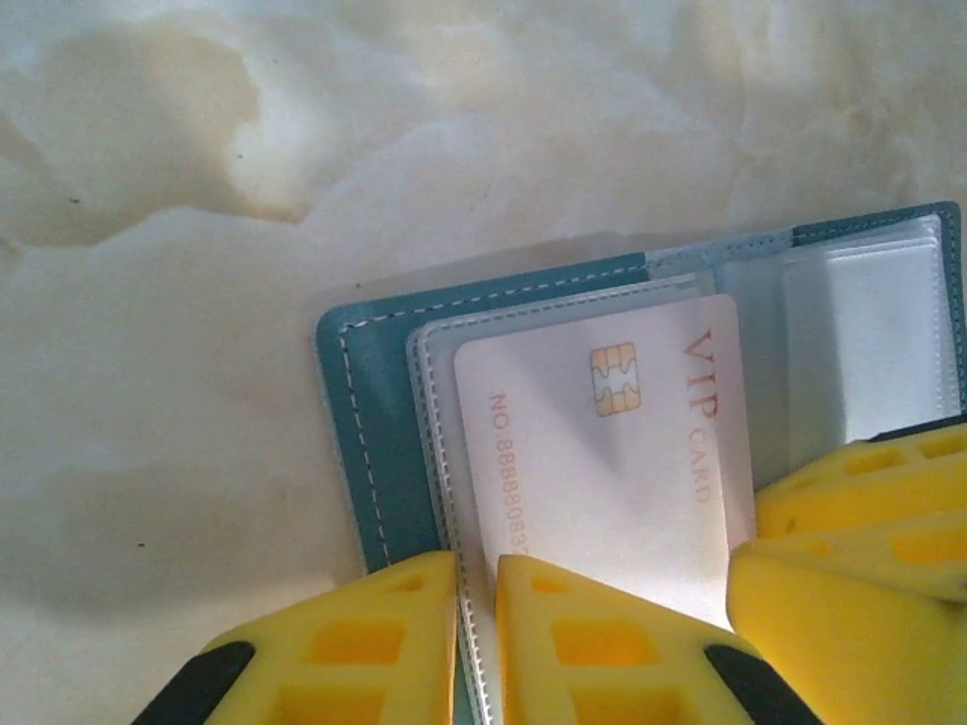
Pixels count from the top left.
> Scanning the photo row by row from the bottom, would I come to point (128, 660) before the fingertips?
yes
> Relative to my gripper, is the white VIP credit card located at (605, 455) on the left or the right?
right
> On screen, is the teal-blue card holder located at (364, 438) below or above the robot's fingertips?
above
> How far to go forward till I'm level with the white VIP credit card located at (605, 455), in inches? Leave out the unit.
0.5
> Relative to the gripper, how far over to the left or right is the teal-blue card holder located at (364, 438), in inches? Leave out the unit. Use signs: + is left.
+0.7
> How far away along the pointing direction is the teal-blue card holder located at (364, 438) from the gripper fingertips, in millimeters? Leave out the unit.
6
